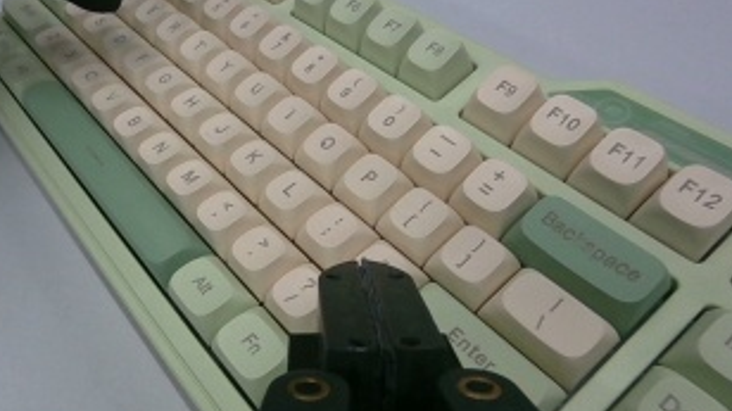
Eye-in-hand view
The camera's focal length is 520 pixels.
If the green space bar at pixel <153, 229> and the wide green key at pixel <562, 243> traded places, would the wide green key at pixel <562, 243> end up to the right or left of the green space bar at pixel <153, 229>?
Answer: Left.
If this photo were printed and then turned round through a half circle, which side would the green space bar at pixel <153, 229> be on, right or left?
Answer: Right.
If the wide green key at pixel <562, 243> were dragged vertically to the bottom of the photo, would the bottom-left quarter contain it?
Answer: No.
